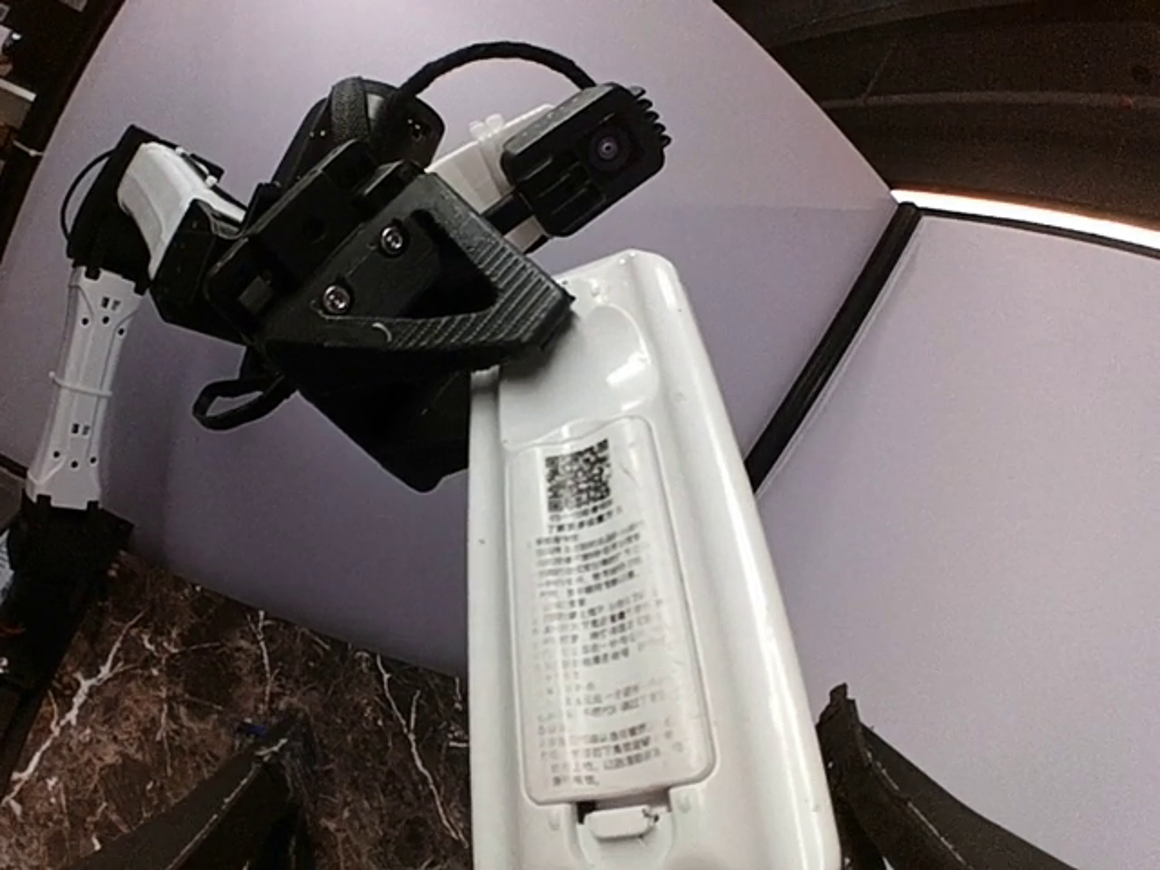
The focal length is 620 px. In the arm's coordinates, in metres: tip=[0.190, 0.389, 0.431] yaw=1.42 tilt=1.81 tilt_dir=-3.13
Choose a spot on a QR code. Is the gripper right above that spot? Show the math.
QR code: at (577, 475)
Where the gripper would land: (565, 751)
Error right in the picture ≈ -0.025 m
Error up in the picture ≈ 0.008 m
Picture right, in the arm's axes = (cos(yaw), sin(yaw)) = (cos(1.42), sin(1.42)) = (0.150, 0.989)
Picture up, in the arm's axes = (-sin(yaw), cos(yaw)) = (-0.989, 0.150)
Move = error right × picture right + error up × picture up = -0.025 × (0.150, 0.989) + 0.008 × (-0.989, 0.150) = (-0.012, -0.024) m
Target = tip + move = (0.190, 0.389) + (-0.012, -0.024) = (0.178, 0.365) m
Length of the move = √((-0.012)² + (-0.024)²) = 0.027 m
Lined up (within 0.02 m)? 0.027 ≥ 0.02, so no
